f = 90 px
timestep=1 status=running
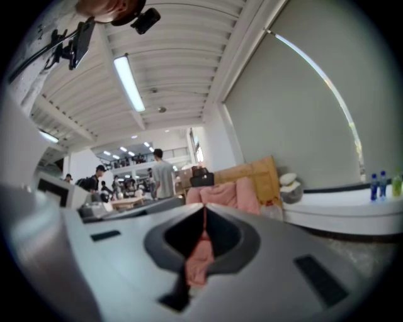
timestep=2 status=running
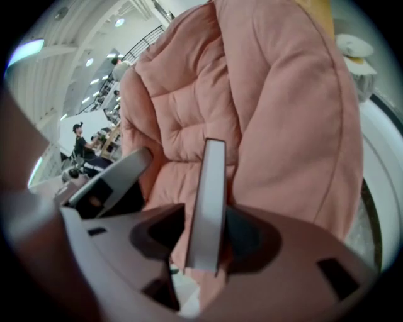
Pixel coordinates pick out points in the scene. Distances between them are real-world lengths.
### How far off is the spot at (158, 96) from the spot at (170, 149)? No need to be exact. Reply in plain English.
Roughly 0.2 metres in a straight line.

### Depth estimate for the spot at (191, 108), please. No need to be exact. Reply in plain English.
About 0.3 metres.

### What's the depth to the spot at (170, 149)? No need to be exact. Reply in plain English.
0.4 metres from the camera.

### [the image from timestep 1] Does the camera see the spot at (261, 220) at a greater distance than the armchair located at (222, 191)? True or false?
false

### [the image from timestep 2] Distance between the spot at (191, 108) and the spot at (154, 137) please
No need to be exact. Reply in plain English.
Close to 0.2 metres.

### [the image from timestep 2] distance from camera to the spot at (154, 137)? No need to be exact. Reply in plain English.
The camera is 0.4 metres from the spot at (154, 137).

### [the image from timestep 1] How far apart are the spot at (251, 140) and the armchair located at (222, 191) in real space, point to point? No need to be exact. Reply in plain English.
~1.2 metres

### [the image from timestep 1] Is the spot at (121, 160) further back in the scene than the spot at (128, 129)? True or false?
true

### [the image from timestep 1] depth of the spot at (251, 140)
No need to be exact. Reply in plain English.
I'd estimate 1.6 metres.

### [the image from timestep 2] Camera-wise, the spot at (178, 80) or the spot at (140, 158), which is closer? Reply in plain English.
It's the spot at (140, 158).

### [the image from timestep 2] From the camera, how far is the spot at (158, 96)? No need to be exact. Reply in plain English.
0.3 metres or so.

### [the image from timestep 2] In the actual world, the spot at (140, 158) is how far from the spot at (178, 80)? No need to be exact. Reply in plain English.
The distance is about 0.3 metres.

